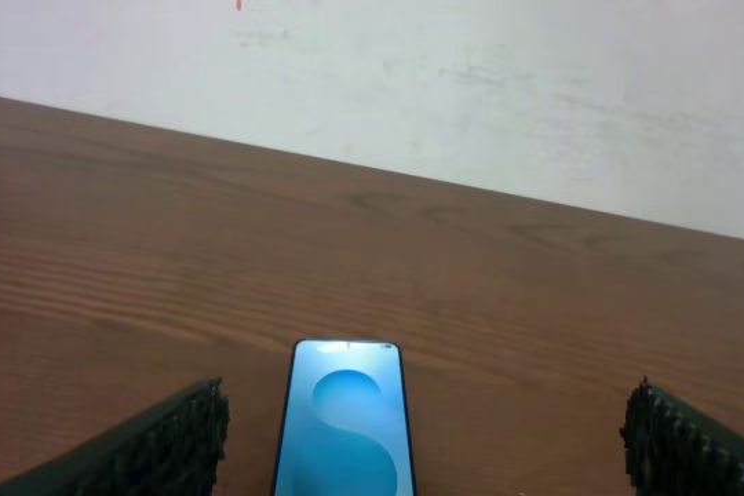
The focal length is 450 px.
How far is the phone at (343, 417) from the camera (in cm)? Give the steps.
Real span ≈ 7.3 cm
Endpoints: (284, 417), (407, 417)
Span in the image = 407 - 284 = 123 px
Distance from the camera = focal length × real span / span in the image = 450 × 7.3 / 123 = 26.7 cm
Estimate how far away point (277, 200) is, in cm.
48.6
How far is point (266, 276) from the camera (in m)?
0.377
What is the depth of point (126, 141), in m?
0.525
